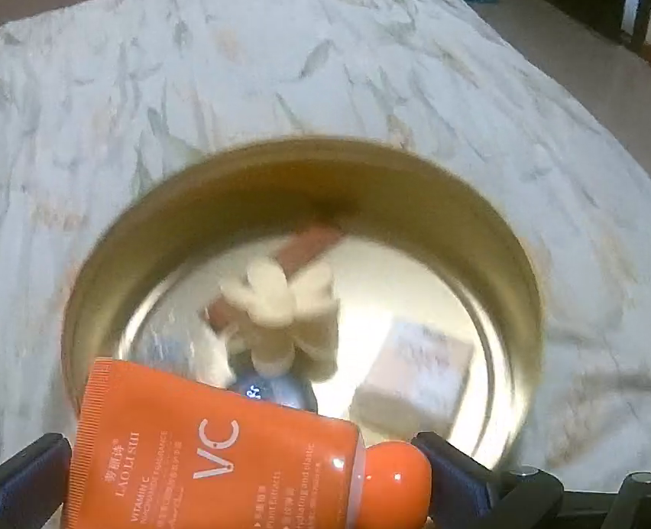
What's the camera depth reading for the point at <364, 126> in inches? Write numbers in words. twenty inches
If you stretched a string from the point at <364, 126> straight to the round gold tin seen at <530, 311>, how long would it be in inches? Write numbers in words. eleven inches
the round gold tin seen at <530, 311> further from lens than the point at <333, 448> yep
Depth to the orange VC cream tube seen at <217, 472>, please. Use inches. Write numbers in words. five inches
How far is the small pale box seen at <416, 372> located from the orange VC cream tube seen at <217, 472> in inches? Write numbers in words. eight inches
